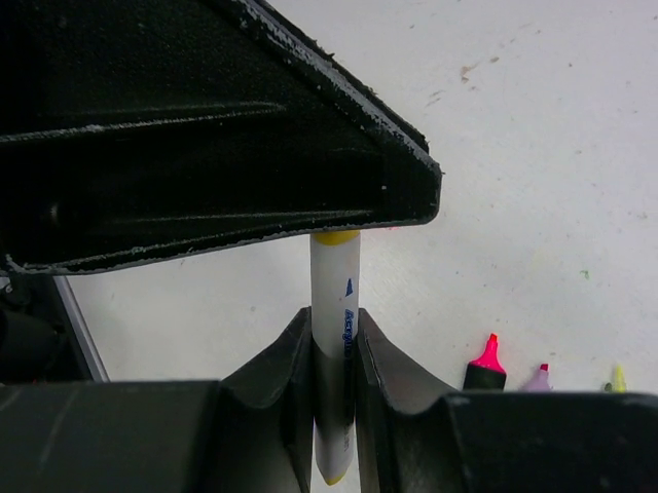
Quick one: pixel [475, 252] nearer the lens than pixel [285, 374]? no
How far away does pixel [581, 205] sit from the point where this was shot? about 33.2 cm
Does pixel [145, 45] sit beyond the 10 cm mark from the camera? no
